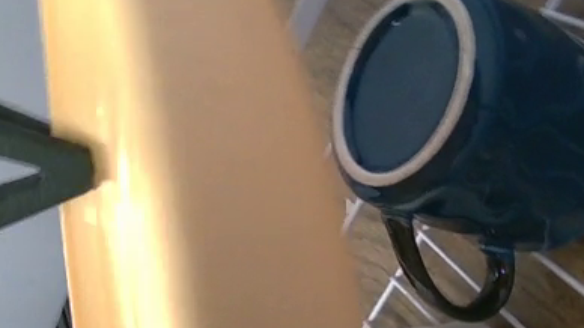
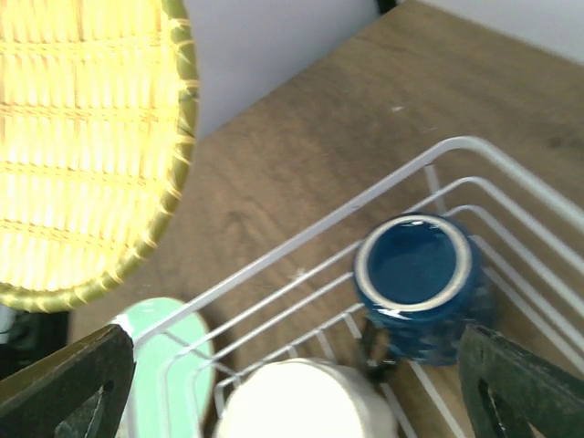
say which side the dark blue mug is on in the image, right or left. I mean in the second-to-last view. right
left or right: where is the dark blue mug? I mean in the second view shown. right
